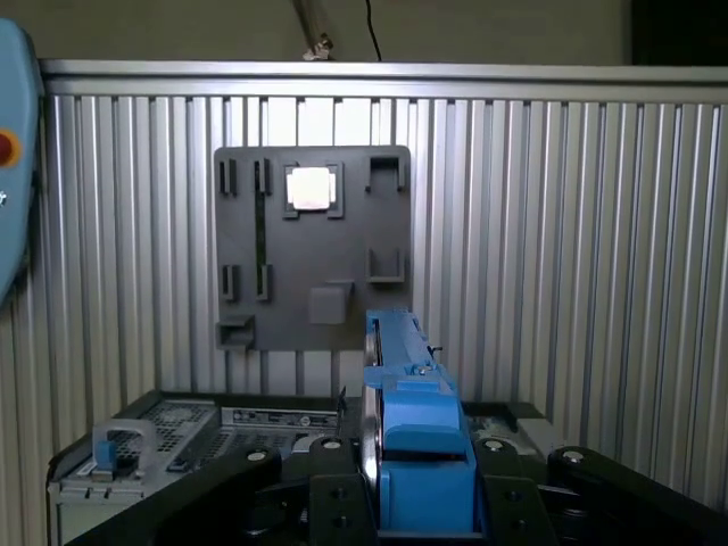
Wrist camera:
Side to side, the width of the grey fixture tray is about 0.203 meters.
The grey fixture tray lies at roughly 0.474 meters from the camera.
